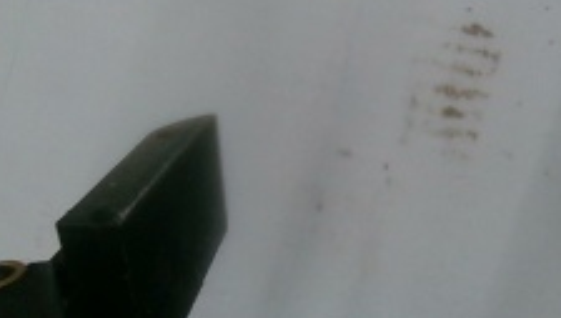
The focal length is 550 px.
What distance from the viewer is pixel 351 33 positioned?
0.932 ft

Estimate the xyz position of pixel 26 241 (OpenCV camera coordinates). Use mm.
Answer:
(-137, 45, 323)

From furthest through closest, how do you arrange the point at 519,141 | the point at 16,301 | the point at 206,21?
the point at 206,21 > the point at 519,141 > the point at 16,301

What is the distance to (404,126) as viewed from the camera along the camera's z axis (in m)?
0.281

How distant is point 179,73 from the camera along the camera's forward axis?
30.3 centimetres

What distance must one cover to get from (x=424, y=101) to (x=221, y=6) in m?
0.120

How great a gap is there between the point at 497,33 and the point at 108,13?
20.9 cm

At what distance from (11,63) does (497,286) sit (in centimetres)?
29.0

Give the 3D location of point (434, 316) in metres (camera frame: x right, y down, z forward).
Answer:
(0.082, 0.084, 0.283)

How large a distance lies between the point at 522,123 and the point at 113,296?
0.811 ft

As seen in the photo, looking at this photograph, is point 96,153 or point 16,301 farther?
point 96,153

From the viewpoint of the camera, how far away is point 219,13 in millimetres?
297

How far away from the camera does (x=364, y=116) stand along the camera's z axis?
0.936ft

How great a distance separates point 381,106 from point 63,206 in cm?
18.2

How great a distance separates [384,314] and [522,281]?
0.245 feet

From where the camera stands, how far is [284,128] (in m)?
0.293

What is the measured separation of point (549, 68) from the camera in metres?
0.266

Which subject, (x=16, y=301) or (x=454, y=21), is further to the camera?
(x=454, y=21)

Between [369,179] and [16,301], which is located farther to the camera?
[369,179]

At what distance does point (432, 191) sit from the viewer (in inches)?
11.04

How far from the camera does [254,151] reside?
0.297 metres

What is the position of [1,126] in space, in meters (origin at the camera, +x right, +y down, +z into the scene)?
(-0.152, -0.019, 0.323)

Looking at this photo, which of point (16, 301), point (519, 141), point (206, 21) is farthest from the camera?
point (206, 21)
